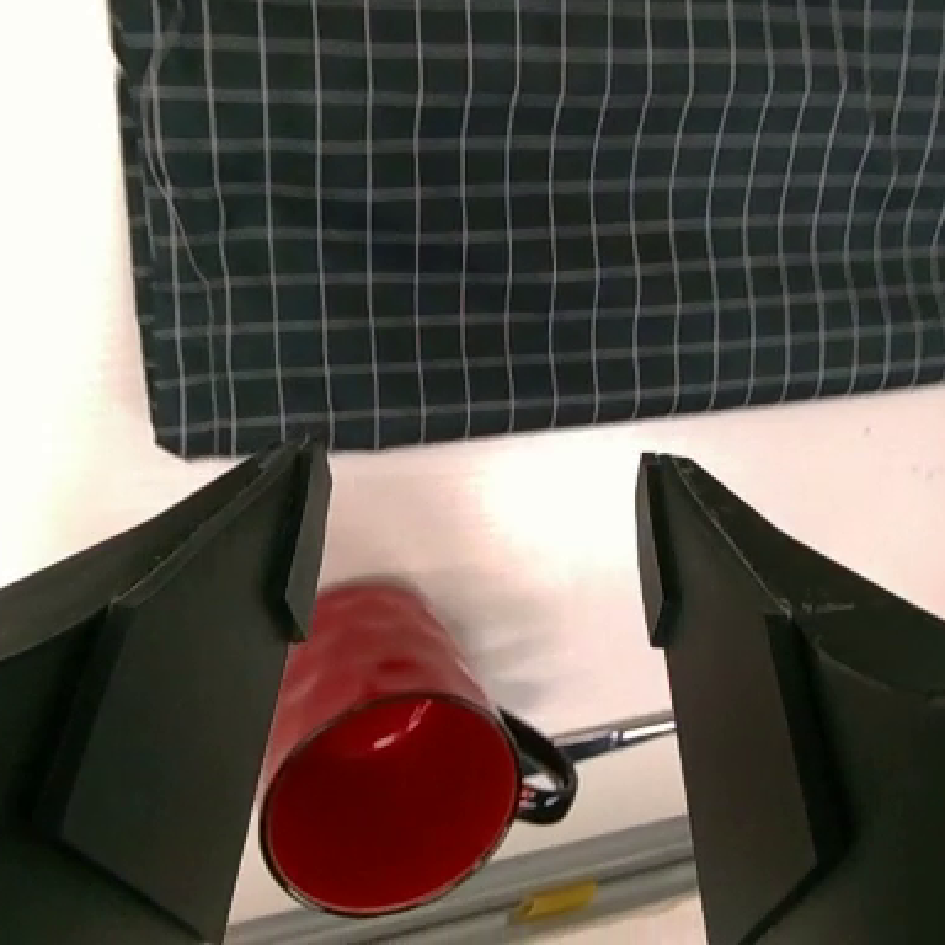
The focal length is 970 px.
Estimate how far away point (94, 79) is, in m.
0.31
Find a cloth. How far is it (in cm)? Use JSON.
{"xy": [559, 94], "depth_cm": 35.1}
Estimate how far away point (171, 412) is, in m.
0.33
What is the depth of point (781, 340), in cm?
40.1
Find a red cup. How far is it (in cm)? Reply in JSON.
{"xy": [397, 771], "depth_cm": 38.6}
